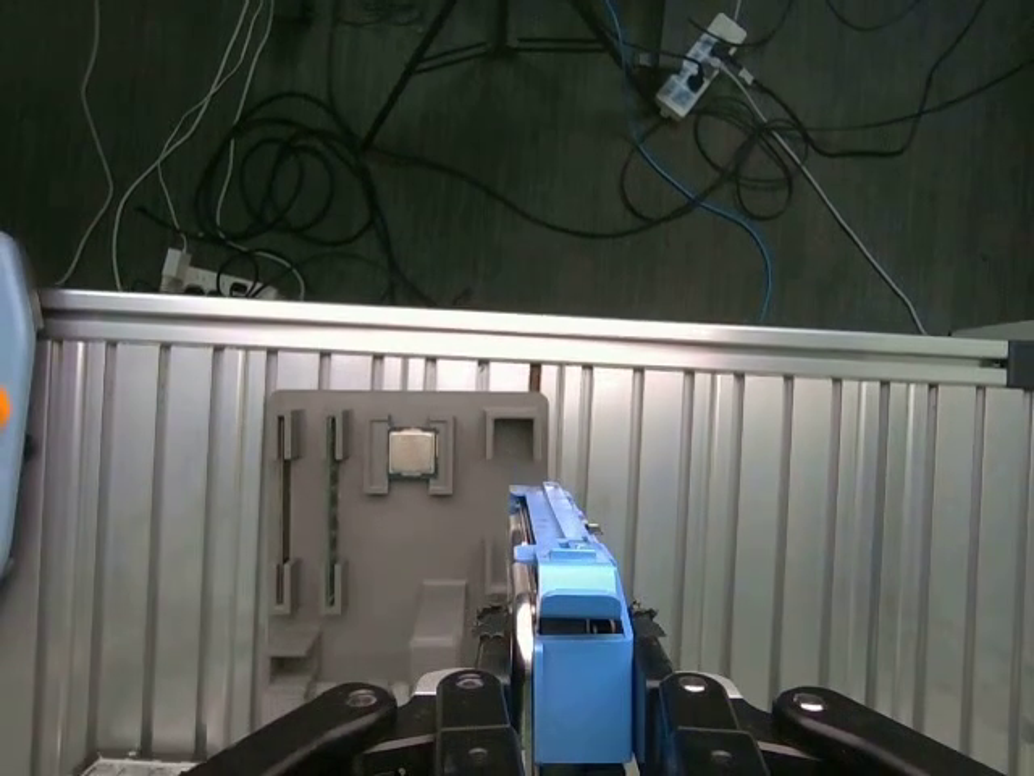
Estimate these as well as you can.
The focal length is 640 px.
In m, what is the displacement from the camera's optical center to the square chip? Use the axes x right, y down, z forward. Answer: (-0.075, 0.042, 0.461)
